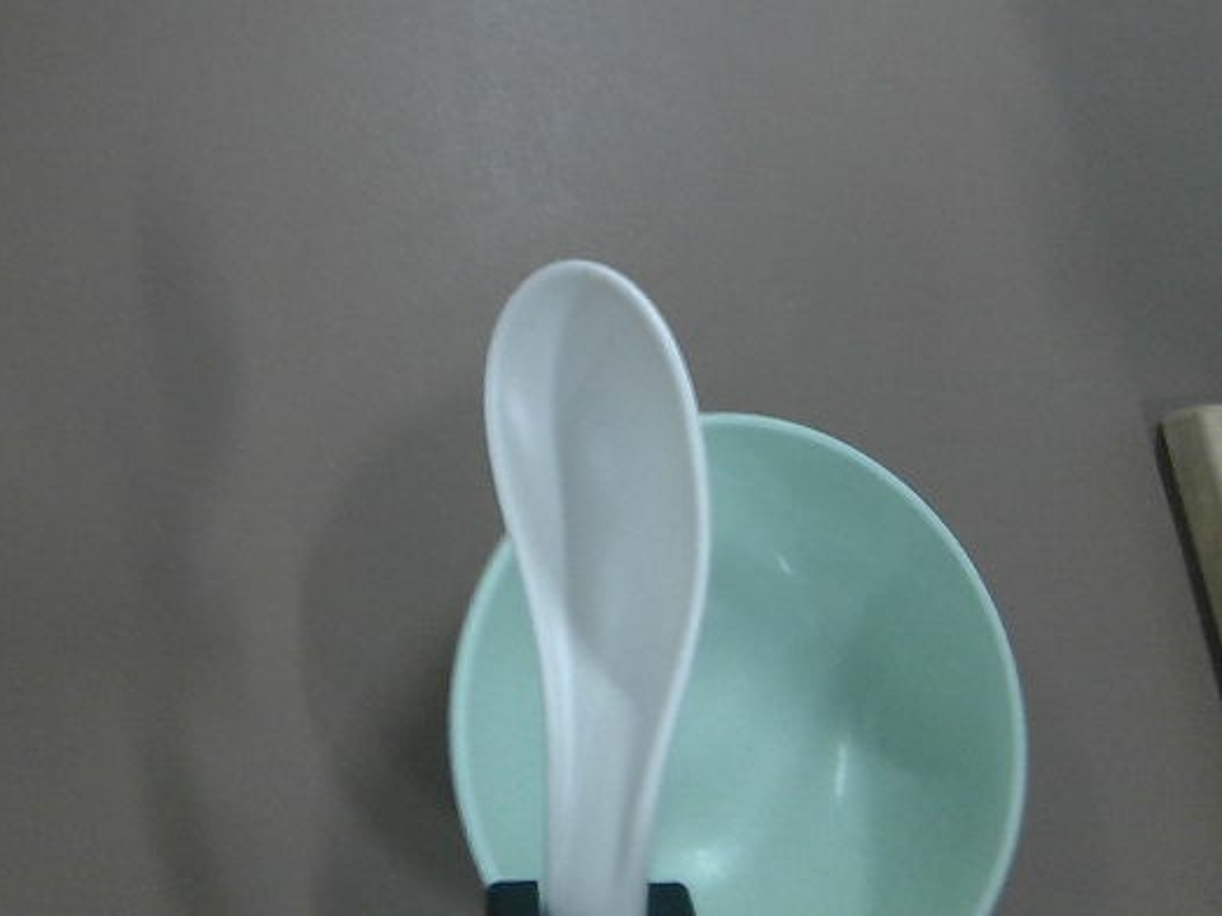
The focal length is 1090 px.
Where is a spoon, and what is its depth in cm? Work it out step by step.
Pixel: (592, 414)
Endpoints: (527, 597), (706, 575)
Apparent span = √((706 - 527)² + (597 - 575)²) = 180 px
Actual span ≈ 2.8 cm
Depth = focal length · actual span / apparent span = 1090 · 2.8 / 180 = 17.0 cm
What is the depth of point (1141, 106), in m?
0.406
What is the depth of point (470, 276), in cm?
31.0
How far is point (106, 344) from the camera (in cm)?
27.7
